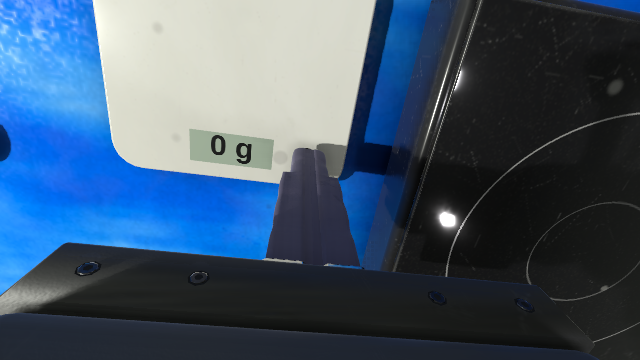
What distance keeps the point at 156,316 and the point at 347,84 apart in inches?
7.04

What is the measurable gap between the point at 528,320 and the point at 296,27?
0.186 m

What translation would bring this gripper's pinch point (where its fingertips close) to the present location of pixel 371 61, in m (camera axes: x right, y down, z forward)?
(0.046, -0.075, 0.006)

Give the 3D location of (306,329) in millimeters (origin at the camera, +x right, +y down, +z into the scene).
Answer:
(-3, 32, 62)

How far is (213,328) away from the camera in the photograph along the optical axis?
0.058 metres

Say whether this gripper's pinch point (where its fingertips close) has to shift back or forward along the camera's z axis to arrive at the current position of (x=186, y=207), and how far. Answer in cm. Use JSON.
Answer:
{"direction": "forward", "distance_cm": 4.8}

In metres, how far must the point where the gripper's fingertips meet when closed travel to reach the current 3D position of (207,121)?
0.077

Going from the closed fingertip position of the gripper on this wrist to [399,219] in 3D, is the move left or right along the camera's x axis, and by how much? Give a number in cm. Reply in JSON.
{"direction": "right", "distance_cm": 6.3}

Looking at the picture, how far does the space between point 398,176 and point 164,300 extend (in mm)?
173

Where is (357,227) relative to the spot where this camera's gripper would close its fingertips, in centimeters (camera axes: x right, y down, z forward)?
(4.4, 5.4, 6.5)

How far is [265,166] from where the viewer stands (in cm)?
22.4

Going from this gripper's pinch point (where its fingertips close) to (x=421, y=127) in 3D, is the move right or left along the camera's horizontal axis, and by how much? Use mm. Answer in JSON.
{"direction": "right", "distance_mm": 71}

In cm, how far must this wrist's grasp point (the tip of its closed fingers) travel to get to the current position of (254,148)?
4.3

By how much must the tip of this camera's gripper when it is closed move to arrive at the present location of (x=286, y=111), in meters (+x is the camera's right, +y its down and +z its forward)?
(-0.015, -0.038, 0.001)

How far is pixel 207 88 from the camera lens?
200mm

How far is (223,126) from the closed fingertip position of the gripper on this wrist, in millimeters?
66

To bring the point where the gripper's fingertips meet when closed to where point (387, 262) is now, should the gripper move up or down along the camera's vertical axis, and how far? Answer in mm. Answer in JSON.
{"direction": "down", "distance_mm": 71}

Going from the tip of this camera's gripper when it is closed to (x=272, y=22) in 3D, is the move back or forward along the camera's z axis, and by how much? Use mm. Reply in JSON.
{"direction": "back", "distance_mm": 23}

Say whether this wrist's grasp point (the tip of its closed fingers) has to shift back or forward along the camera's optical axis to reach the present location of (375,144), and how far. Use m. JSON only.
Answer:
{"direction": "forward", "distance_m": 0.033}

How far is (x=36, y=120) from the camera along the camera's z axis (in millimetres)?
220
